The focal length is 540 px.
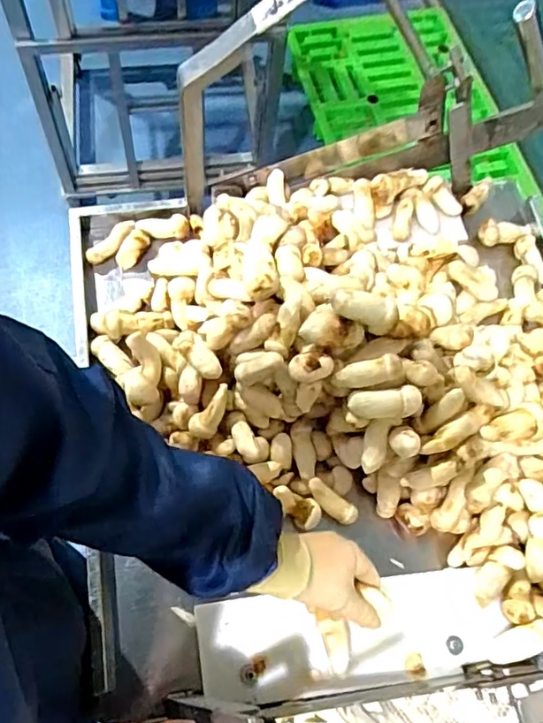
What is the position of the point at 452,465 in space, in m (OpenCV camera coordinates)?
(0.165, 0.099, 0.507)

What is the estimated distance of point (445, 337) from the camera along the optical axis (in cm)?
54.7

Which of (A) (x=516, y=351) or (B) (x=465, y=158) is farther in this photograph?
(B) (x=465, y=158)

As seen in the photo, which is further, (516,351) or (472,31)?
(472,31)

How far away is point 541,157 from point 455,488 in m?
1.454

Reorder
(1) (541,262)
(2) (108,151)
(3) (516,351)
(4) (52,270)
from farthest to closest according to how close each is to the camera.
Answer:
(2) (108,151) → (4) (52,270) → (1) (541,262) → (3) (516,351)

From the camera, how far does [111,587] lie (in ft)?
1.663

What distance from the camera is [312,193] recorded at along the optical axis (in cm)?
71.6

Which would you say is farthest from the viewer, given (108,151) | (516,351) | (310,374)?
(108,151)

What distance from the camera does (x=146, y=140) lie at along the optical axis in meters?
1.748

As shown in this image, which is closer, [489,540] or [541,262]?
[489,540]

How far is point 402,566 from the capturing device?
0.552 meters

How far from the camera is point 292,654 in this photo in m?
0.487

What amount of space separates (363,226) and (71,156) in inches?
43.04

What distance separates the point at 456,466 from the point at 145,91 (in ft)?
5.483

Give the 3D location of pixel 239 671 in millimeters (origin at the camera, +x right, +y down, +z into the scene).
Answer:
(-30, 294, 474)

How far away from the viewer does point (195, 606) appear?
50.6 cm

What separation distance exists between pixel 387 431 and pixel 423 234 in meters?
0.303

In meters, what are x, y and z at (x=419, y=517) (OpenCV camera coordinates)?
(0.151, 0.163, 0.553)

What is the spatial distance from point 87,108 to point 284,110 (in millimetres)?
606

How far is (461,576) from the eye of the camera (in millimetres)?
531

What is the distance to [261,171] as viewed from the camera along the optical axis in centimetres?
70.6

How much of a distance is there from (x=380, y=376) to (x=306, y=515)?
16.5cm
